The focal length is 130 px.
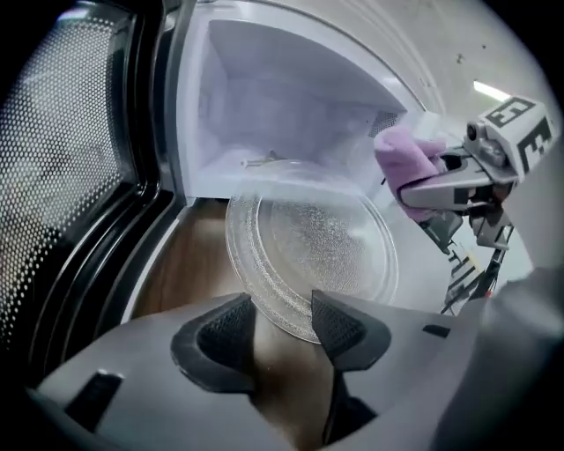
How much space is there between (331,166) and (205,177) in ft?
0.970

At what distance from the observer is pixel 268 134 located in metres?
0.346

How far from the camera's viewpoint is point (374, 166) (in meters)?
0.204

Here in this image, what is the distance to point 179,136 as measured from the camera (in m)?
0.100

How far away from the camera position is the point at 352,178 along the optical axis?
25.7 centimetres

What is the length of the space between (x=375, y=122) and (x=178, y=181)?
33.1 centimetres

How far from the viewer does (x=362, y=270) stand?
0.491 feet

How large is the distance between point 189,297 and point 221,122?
0.380 metres

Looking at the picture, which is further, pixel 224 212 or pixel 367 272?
pixel 224 212

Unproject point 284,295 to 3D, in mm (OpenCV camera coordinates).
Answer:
(2, 59, 109)

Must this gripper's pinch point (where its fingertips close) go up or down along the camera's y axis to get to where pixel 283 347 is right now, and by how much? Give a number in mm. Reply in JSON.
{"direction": "down", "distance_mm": 44}

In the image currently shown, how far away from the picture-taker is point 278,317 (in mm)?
99

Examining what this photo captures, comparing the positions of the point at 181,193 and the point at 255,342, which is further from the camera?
the point at 181,193

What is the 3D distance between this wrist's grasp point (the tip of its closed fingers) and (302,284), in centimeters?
2.7

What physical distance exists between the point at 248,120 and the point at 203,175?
0.284 metres

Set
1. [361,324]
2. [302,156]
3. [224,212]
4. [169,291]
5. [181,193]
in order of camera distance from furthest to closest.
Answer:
[302,156] → [224,212] → [181,193] → [169,291] → [361,324]

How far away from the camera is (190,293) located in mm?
97

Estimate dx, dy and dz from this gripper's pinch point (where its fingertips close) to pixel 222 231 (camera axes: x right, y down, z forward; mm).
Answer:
(-80, -49, 44)

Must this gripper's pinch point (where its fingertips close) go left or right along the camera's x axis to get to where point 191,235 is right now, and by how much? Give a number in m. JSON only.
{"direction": "left", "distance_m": 0.111}

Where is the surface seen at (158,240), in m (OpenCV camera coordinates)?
(-0.119, 0.013, 0.101)

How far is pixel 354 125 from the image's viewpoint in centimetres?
22.7

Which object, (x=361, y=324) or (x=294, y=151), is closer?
(x=361, y=324)

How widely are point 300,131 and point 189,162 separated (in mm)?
353

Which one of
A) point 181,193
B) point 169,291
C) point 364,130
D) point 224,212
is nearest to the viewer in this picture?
point 169,291

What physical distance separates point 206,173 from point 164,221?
79 millimetres

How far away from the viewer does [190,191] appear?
0.505 feet

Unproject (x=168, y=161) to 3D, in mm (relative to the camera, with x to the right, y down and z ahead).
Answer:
(-108, -63, 96)
